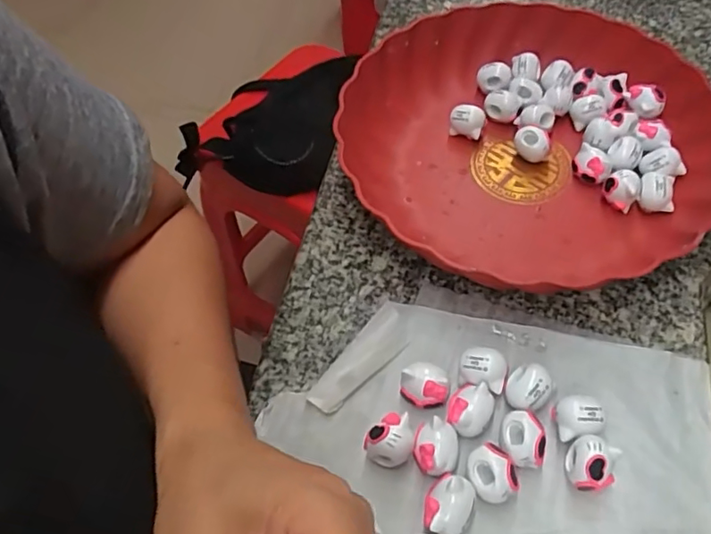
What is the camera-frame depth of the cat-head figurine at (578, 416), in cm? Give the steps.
Edge pixels: (552, 416), (605, 416)
Physical span across the line of sight ≈ 2.6 cm
Span in the image = 605 - 552 = 53 px
Focal length ≈ 550 px
Depth = focal length × physical span / span in the image = 550 × 2.6 / 53 = 27.0 cm
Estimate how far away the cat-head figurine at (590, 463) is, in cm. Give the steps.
Edge pixels: (590, 434), (590, 491)
Physical span across the line of sight ≈ 2.7 cm
Span in the image = 491 - 434 = 57 px
Depth = focal length × physical span / span in the image = 550 × 2.7 / 57 = 26.1 cm
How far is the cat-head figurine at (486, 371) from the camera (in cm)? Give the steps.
Edge pixels: (458, 370), (508, 370)
Physical span across the line of sight ≈ 2.6 cm
Span in the image = 508 - 458 = 50 px
Depth = focal length × physical span / span in the image = 550 × 2.6 / 50 = 28.6 cm
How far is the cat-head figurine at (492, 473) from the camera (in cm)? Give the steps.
Edge pixels: (478, 446), (506, 502)
Physical span across the line of sight ≈ 3.0 cm
Span in the image = √((506 - 478)² + (502 - 446)²) = 63 px
Depth = focal length × physical span / span in the image = 550 × 3.0 / 63 = 26.2 cm
